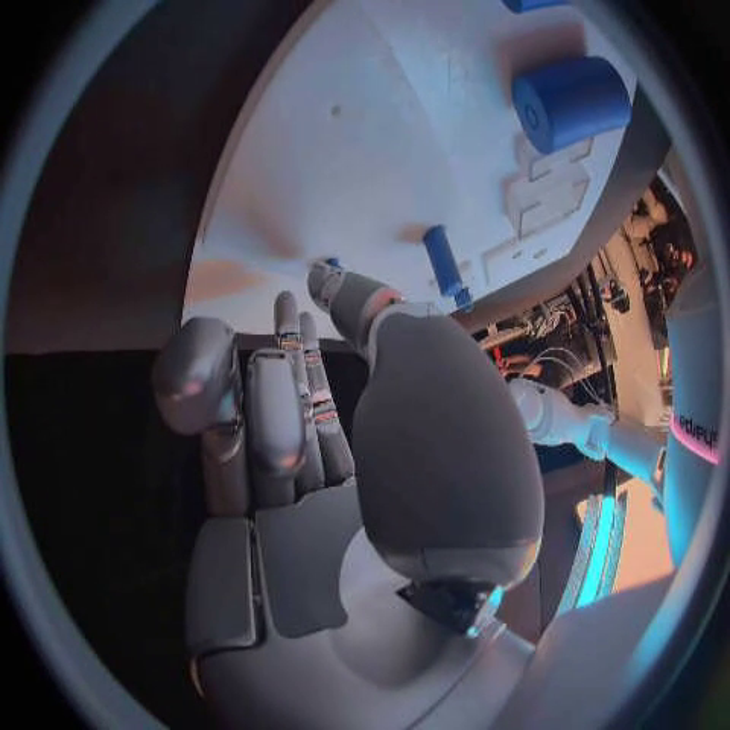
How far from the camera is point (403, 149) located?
7.9 centimetres

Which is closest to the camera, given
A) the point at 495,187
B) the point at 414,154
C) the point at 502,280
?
the point at 414,154

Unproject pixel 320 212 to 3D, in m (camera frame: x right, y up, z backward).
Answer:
(-0.023, 0.068, -0.102)

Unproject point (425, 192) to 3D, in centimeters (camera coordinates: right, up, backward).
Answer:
(4.0, 8.5, -10.6)

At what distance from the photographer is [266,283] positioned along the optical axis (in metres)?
0.142

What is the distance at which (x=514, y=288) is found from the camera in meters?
0.321

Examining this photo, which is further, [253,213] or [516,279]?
[516,279]

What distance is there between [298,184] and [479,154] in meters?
0.104

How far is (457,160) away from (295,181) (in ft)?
0.294

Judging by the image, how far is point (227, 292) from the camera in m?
0.136

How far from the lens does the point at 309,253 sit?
12.8 centimetres

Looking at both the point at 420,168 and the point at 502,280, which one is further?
the point at 502,280

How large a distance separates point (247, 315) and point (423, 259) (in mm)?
170

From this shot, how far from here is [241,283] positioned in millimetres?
134

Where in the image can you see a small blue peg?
[443, 260]

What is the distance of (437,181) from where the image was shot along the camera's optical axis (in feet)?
0.329

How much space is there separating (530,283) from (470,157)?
0.372 metres

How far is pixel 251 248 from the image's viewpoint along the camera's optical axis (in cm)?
10.6
